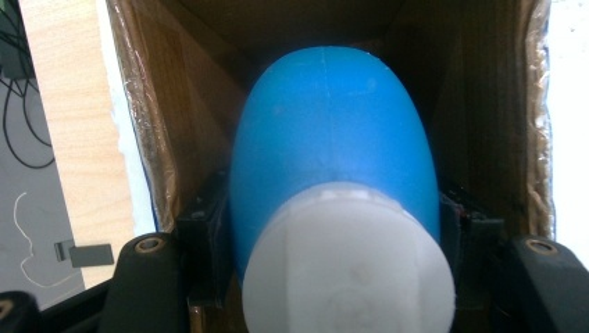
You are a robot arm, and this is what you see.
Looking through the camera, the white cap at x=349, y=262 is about 2.1in away.
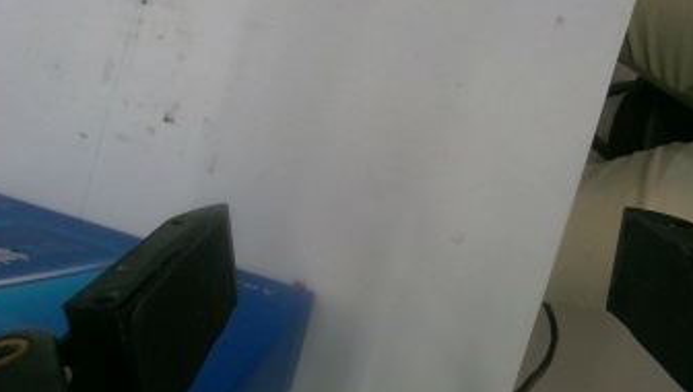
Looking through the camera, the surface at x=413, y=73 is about 11.1in away.
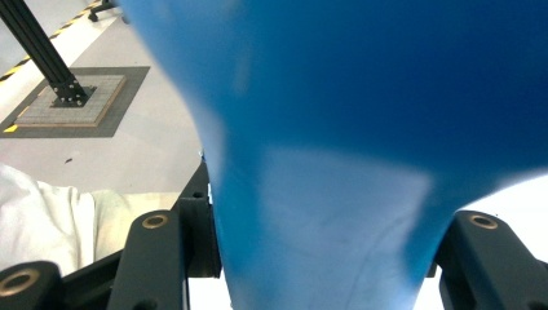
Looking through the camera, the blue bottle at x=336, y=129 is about 1.8in away.
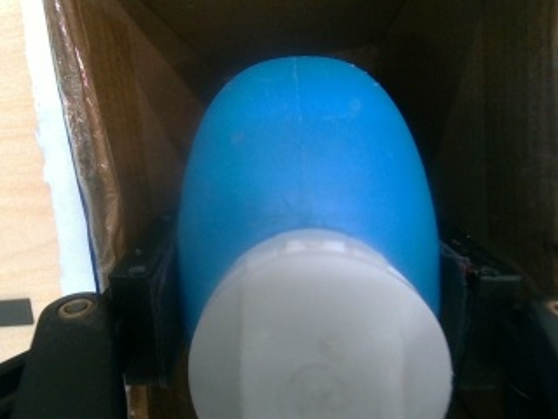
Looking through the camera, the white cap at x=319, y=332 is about 2.1in away.
